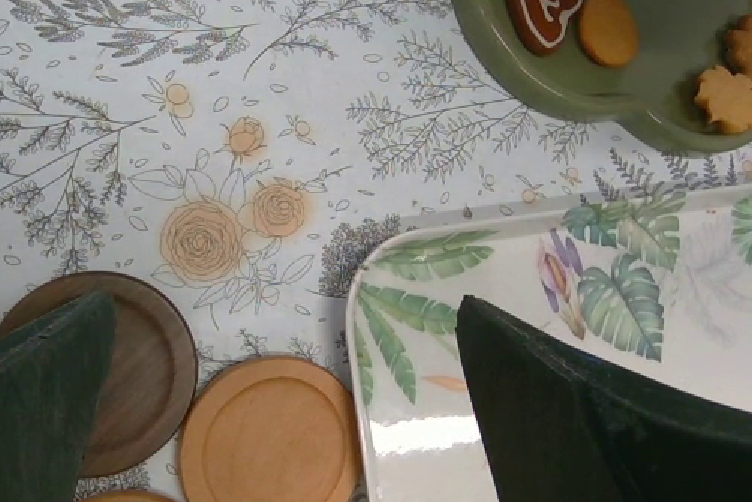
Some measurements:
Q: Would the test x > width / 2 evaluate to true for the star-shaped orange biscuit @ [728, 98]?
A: yes
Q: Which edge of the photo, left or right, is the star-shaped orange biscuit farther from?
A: left
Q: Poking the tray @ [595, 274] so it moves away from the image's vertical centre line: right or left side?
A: left
